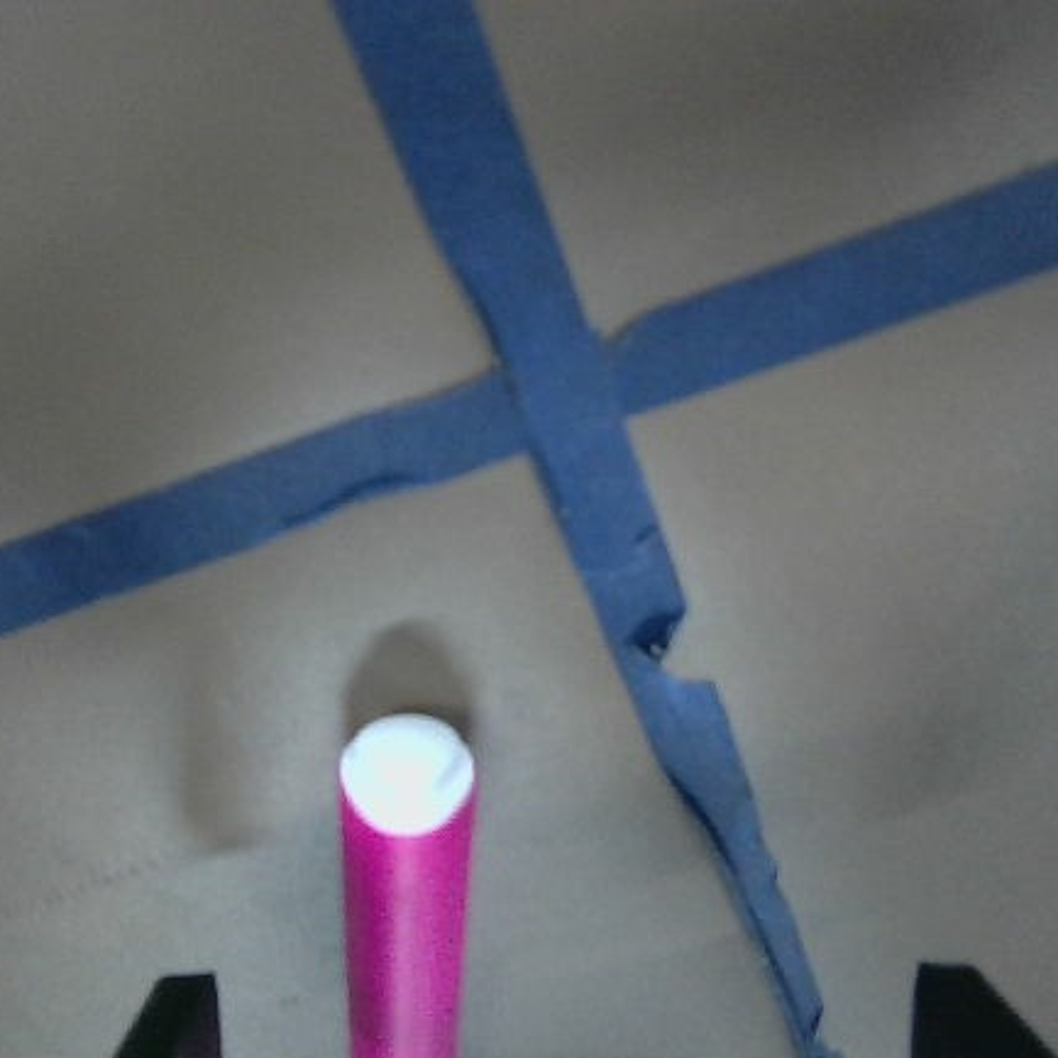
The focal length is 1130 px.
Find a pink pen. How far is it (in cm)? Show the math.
Location: (404, 941)
Edge pixels: (345, 943), (465, 943)
Size in the image = 465 − 345 = 120 px
True size ≈ 1.5 cm
Distance = focal length × true size / size in the image = 1130 × 1.5 / 120 = 14.1 cm
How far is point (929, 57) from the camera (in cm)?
9.2
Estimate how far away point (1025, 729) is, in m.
0.141
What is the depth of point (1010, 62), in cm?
9.3
